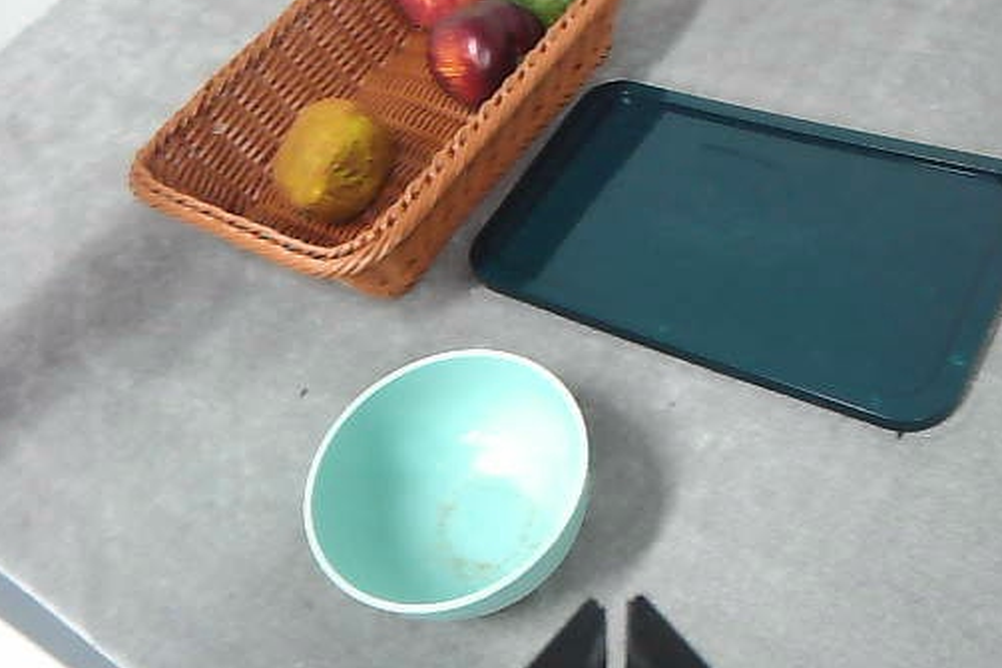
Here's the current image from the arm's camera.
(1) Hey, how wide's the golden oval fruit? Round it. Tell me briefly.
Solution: The golden oval fruit is roughly 2 in across.
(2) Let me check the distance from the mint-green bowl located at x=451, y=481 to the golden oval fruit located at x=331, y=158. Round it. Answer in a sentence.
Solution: The direct distance between the mint-green bowl and the golden oval fruit works out to 8 in.
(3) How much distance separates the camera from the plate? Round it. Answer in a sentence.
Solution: Seen from the camera, the plate lies at a depth of 18 in.
